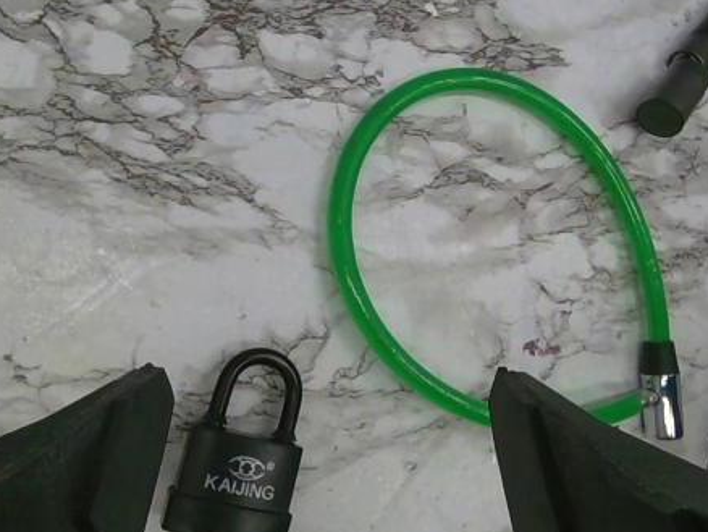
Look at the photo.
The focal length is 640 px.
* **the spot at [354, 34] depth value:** 13.4 inches
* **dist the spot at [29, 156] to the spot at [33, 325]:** 3.0 inches
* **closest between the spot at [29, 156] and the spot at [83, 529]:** The spot at [83, 529]
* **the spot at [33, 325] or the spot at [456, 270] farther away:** The spot at [456, 270]
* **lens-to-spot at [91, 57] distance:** 11.7 inches
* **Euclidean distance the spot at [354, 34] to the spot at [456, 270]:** 5.4 inches
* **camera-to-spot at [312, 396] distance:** 12.5 inches
